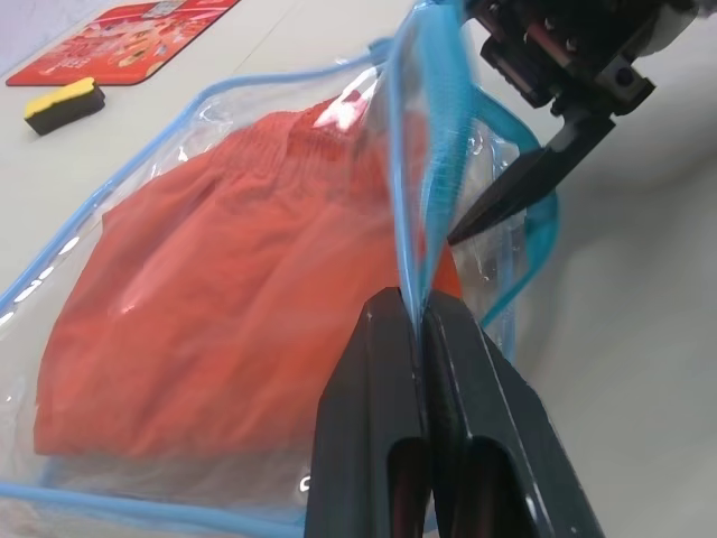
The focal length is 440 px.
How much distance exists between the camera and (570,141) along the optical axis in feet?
0.547

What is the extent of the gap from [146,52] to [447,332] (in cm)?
54.0

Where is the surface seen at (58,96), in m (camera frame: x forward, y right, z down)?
(0.410, -0.281, -0.163)

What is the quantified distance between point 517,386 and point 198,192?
0.182m

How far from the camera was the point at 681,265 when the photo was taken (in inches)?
6.47

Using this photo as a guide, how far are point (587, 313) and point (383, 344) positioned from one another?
121 mm

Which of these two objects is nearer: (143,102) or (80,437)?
(80,437)

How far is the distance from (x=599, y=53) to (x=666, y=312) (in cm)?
9.3

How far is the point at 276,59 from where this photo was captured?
0.385 m

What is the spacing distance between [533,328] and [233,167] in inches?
5.95

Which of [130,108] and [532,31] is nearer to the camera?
[532,31]

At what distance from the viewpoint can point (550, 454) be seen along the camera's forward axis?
0.057 m

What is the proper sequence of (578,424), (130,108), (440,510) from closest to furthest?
(440,510) < (578,424) < (130,108)

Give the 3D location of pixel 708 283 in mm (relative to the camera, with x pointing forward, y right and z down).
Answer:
(158, 127, 5)

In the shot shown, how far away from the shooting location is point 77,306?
0.187 m

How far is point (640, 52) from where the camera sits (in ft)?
0.524

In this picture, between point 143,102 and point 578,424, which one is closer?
point 578,424

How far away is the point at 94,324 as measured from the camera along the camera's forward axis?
6.94 inches

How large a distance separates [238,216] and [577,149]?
0.139 metres

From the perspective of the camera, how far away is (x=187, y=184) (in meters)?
0.214

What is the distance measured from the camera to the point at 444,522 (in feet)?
0.209

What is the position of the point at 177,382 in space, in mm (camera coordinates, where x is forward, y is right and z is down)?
(149, -61, 38)

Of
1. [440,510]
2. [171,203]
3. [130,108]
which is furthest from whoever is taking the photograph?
[130,108]
